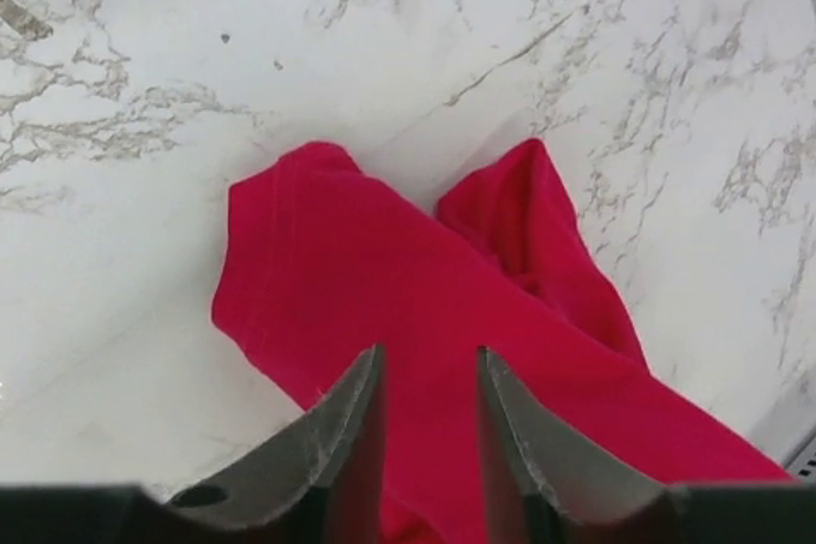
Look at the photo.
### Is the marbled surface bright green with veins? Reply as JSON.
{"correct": false, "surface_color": "white", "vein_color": "grey-brown"}

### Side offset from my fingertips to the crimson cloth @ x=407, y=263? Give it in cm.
Left: 0.9 cm

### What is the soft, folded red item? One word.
Cloth

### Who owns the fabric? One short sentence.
The photo can't show who owns the fabric.

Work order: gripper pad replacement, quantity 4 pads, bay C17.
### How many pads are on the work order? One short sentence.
The work order lists 4 pads.

